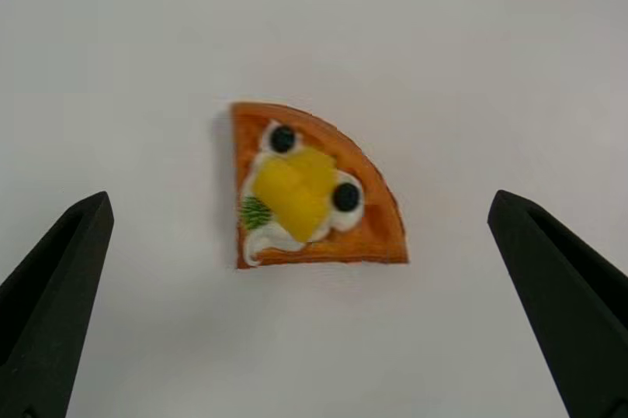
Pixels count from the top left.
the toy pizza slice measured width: 70 mm
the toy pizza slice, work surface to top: 57 mm
